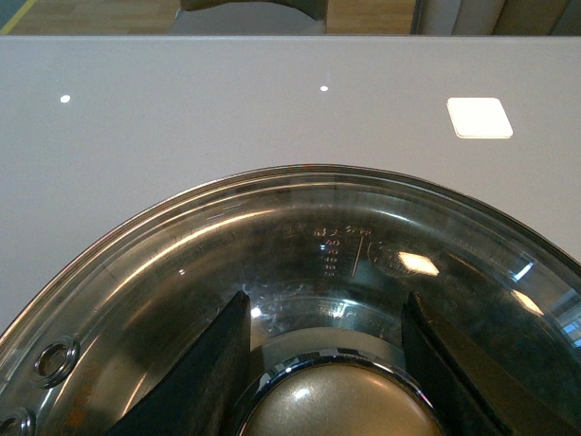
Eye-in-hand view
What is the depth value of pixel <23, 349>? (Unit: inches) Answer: 5.2 inches
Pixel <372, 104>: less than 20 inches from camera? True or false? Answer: true
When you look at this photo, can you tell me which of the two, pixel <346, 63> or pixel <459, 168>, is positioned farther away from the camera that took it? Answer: pixel <346, 63>
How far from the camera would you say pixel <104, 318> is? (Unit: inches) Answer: 5.9 inches
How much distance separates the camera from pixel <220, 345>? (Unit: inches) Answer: 2.9 inches
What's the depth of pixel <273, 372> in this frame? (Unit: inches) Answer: 3.0 inches
